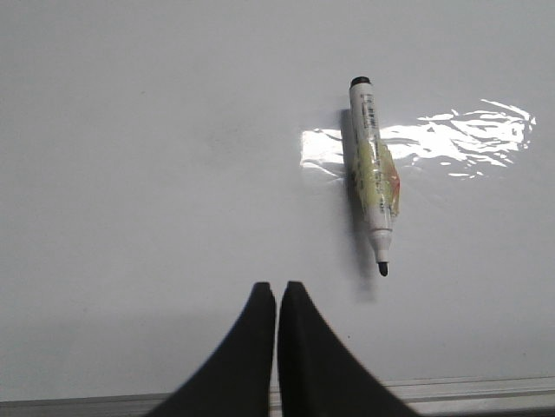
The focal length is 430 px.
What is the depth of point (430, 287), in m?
0.257
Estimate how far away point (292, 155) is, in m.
0.287
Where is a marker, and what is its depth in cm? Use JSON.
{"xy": [376, 178], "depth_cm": 25.4}
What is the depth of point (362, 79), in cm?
27.9
